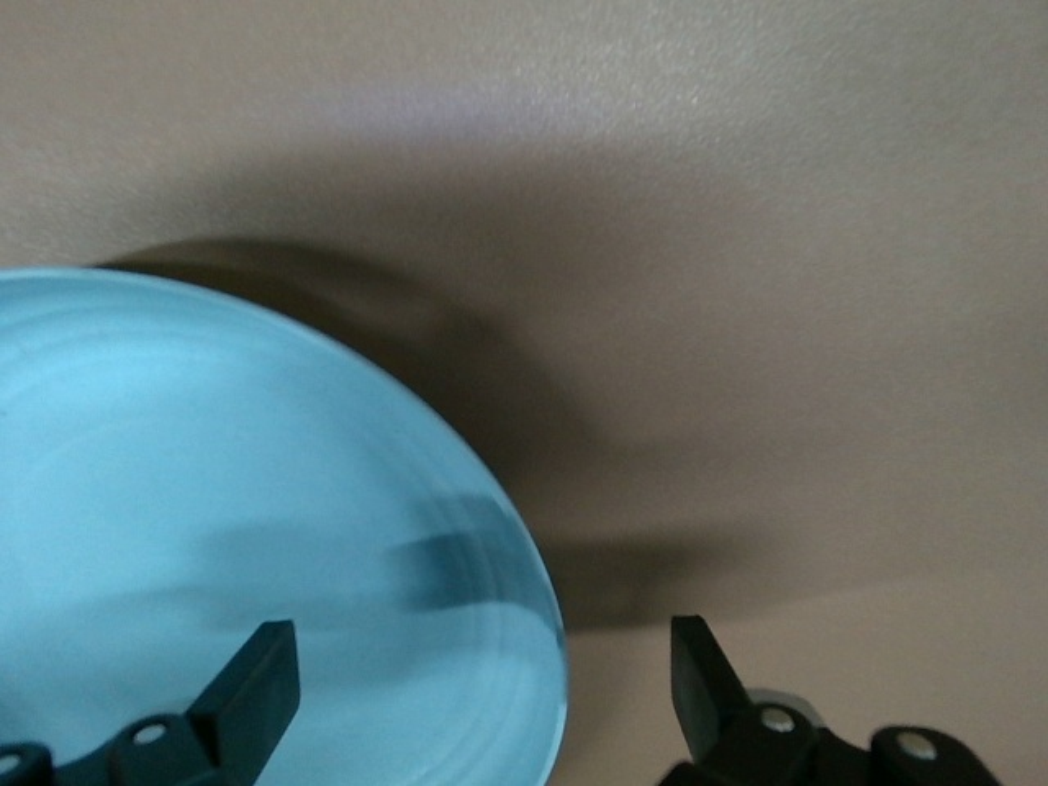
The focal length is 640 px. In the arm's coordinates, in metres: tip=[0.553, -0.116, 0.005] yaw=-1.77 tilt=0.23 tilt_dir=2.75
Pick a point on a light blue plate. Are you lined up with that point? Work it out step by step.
Light blue plate: at (216, 474)
Where the gripper would land: (488, 613)
Error right in the image ≈ -0.068 m
Error up in the image ≈ 0.039 m
Image right, in the arm's axes = (cos(yaw), sin(yaw)) = (cos(-1.77), sin(-1.77)) = (-0.198, -0.980)
Image up, in the arm's axes = (-sin(yaw), cos(yaw)) = (0.980, -0.198)
Move = error right × image right + error up × image up = -0.068 × (-0.198, -0.980) + 0.039 × (0.980, -0.198) = (0.052, 0.059) m
Target = tip + move = (0.553, -0.116) + (0.052, 0.059) = (0.605, -0.057) m
Distance to move = √(0.052² + 0.059²) = 0.079 m
Lined up (within 0.02 m)? 0.079 ≥ 0.02, so no
